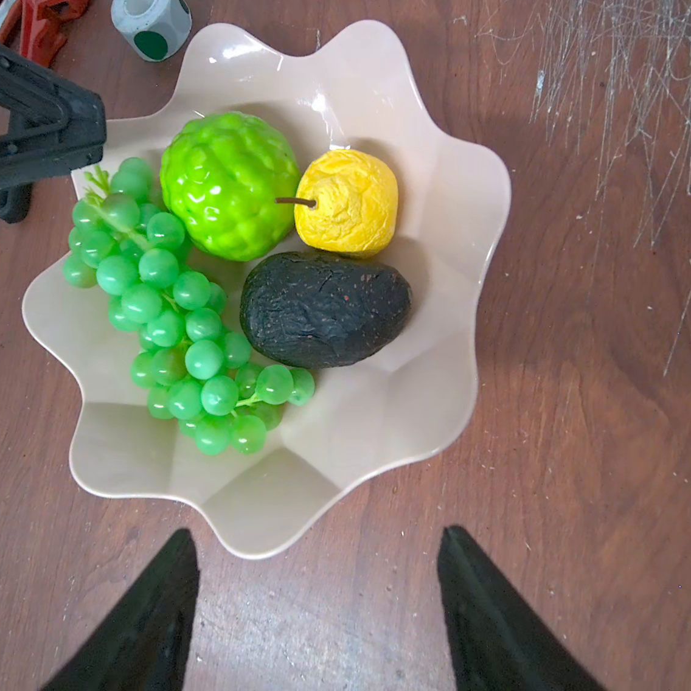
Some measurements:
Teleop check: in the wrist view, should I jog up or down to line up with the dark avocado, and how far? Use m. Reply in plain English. In the gripper's own frame, the dark avocado's up/down displacement from the approach line is 0.007 m up.
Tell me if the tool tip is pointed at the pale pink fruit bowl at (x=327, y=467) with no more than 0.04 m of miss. nope
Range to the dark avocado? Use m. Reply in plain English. The distance between the camera and the dark avocado comes out to 0.187 m.
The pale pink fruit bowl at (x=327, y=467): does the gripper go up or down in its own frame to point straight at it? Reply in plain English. To aim directly at the pale pink fruit bowl at (x=327, y=467), the end effector must shift, in its own frame, down.
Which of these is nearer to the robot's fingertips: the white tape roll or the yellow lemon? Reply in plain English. Between the yellow lemon and the white tape roll, the end-of-arm tool is nearest to the yellow lemon.
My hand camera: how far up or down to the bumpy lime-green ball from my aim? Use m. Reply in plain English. In tool coordinates, the vertical delta from the gripper's pointing axis to the bumpy lime-green ball is 0.054 m up.
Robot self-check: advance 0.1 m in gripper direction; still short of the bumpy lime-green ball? yep
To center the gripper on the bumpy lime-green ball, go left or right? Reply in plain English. With respect to the fingers, the bumpy lime-green ball is located on the left.
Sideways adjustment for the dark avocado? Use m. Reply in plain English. The TCP must translate sideways to align with the dark avocado, by 0.006 m right.
